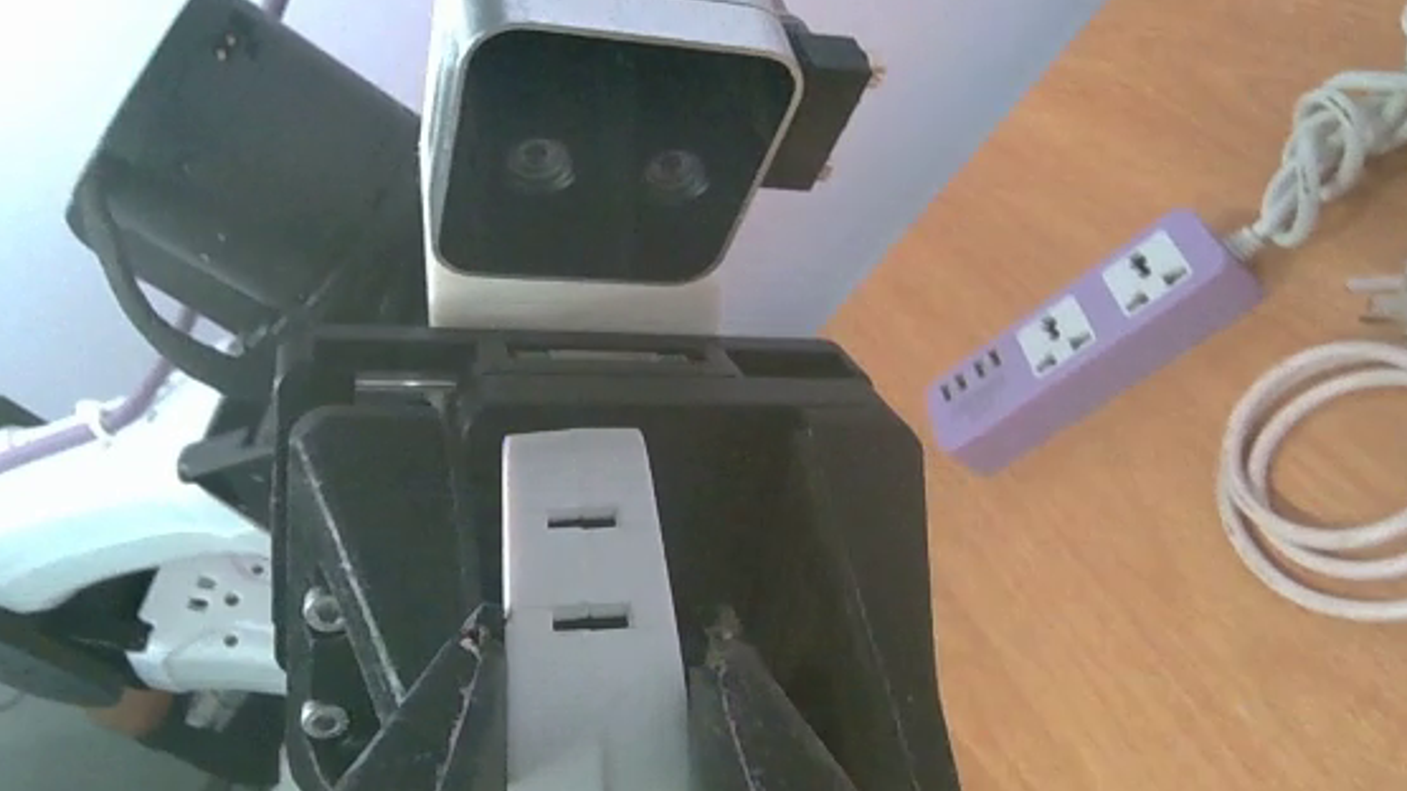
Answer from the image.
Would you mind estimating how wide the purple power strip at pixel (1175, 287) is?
It's about 5.4 centimetres across.

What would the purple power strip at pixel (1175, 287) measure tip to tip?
Around 15.5 centimetres, longest side.

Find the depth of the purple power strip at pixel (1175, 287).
Its depth is about 43.8 centimetres.

